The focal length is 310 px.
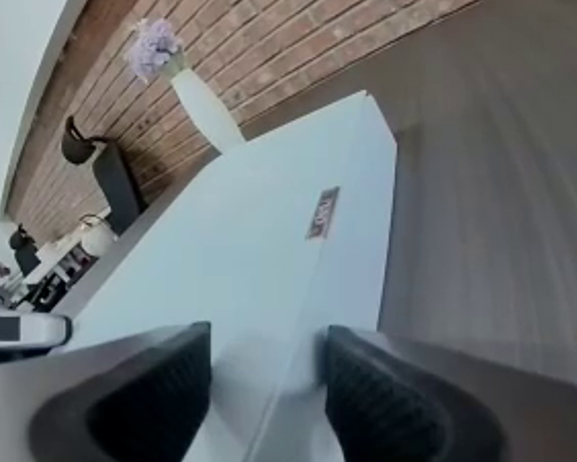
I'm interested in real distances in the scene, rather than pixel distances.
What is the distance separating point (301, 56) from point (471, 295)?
771 millimetres

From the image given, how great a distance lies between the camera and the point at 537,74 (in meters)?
0.234

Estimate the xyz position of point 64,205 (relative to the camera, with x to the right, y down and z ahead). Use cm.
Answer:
(-167.0, -13.9, 197.1)

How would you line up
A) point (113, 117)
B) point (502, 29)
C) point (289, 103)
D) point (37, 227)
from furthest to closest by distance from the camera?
point (37, 227) → point (113, 117) → point (289, 103) → point (502, 29)

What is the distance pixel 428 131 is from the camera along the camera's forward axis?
286mm

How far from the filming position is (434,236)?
0.628 feet

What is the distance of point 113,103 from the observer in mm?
1104

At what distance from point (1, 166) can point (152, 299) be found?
2.716m

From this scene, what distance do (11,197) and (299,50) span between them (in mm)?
3447

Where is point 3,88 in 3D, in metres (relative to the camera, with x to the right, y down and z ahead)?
(-1.492, -0.684, 1.109)

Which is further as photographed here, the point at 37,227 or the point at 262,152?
the point at 37,227

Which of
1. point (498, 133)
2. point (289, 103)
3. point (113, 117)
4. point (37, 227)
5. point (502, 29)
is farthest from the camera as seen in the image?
point (37, 227)

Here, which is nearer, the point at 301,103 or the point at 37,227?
the point at 301,103

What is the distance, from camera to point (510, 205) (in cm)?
16.9

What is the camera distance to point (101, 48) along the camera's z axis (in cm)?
91.9

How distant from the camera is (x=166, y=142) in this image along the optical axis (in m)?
1.149

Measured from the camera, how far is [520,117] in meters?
0.213

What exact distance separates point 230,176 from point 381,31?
2.013ft

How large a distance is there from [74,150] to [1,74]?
2.108 feet

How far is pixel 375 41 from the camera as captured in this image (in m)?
0.647

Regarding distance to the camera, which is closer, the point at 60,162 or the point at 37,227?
the point at 60,162

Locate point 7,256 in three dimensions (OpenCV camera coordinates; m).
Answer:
(-3.549, 0.477, 3.086)

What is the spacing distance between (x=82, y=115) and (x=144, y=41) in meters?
1.081
